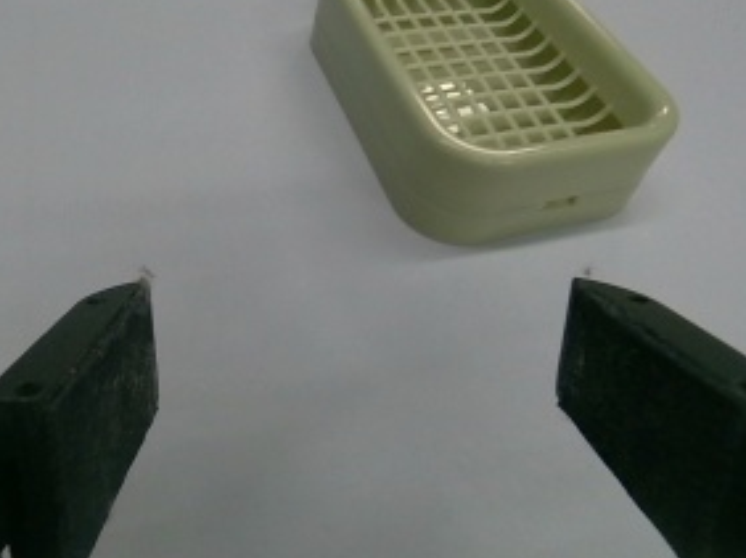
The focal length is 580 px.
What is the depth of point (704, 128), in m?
0.220
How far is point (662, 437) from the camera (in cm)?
7.6
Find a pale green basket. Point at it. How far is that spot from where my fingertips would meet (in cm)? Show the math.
Where the fingertips would meet: pixel (348, 321), depth ≈ 11.4 cm
Pale green basket: pixel (490, 91), depth ≈ 19.4 cm
Ahead = object depth − fingertip depth = 19.4 − 11.4 = 8.0 cm
Right of the fingertips ≈ 5.5 cm
Down from the fingertips ≈ -7.3 cm
Straight-line distance = √(ahead² + right² + down²) = √(8.0² + 5.5² + (-7.3)²) = 12.1 cm
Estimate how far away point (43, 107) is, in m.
0.197
